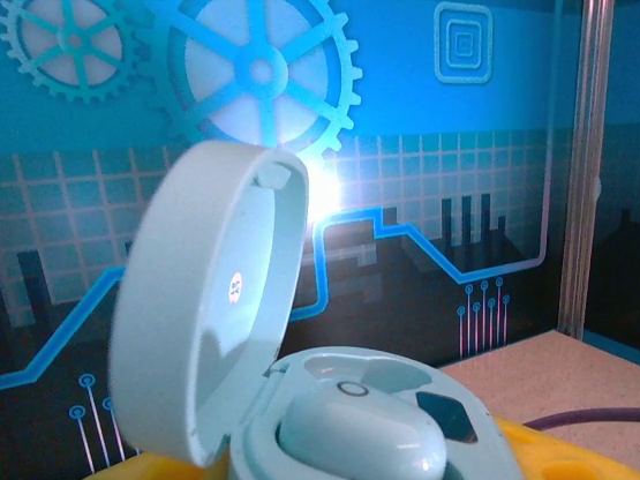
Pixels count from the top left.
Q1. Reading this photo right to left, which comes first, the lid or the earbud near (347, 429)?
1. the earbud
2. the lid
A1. 1.

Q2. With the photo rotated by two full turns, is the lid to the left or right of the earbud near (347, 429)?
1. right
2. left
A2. 2.

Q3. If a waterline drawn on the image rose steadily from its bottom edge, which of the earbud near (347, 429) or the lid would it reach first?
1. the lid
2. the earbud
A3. 2.

